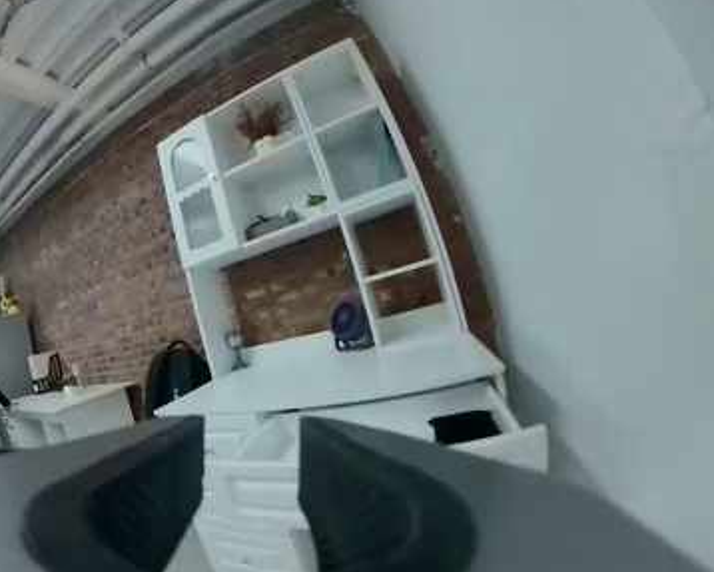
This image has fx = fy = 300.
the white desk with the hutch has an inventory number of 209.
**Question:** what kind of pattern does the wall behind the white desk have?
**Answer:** it has a brick pattern in reddish-brown tones.

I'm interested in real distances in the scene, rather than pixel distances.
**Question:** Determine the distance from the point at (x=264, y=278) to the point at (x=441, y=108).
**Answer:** ~1055 mm

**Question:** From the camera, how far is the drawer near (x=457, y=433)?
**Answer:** ~636 mm

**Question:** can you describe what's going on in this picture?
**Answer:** a tilted view past two dark gripper fingers shows a white desk with a shelf hutch and an open drawer, set against a brick wall in a room with exposed pipes overhead.

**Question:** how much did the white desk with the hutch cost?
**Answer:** can't tell from the photo

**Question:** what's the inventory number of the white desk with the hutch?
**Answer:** it's 209

